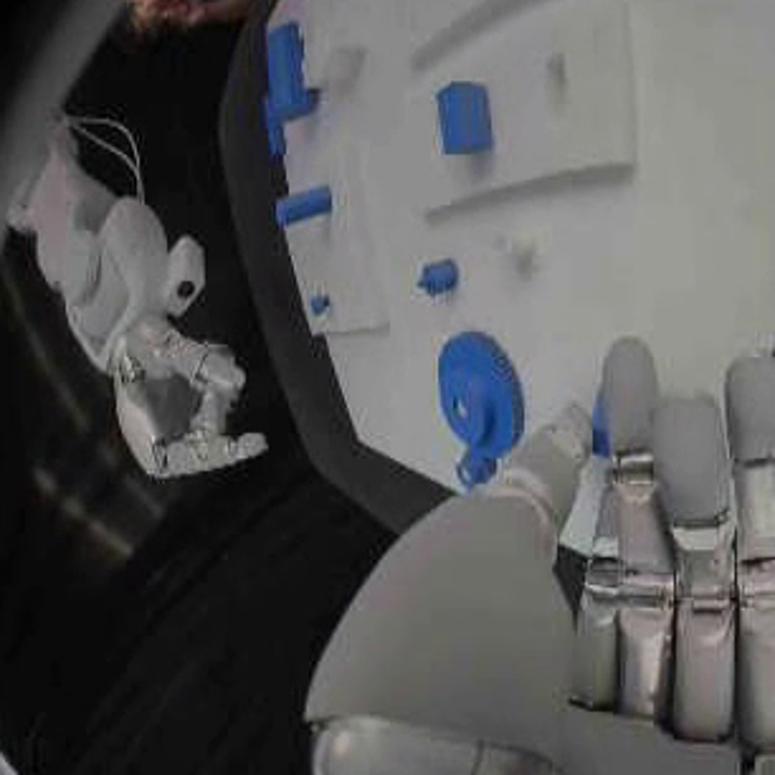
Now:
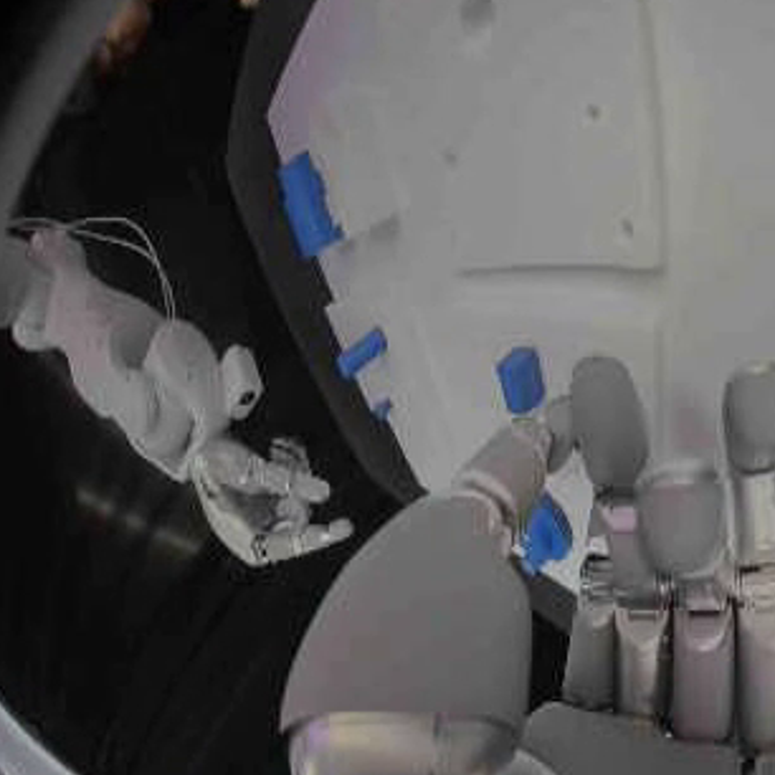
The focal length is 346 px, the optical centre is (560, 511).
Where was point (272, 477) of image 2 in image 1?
[186, 353]
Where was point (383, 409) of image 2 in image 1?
[319, 310]
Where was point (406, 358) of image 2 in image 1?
[349, 218]
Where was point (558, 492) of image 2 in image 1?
[503, 340]
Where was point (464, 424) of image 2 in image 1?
[400, 281]
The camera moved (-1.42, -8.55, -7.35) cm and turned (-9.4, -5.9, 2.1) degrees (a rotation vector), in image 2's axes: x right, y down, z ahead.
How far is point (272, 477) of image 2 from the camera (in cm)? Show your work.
Match in image 1: (186, 353)
Lens distortion: too large to triangulate
Estimated depth ≈ 23.6 cm
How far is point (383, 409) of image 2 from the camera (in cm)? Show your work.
Match in image 1: (319, 310)
Lens distortion: too large to triangulate
Estimated depth ≈ 28.6 cm
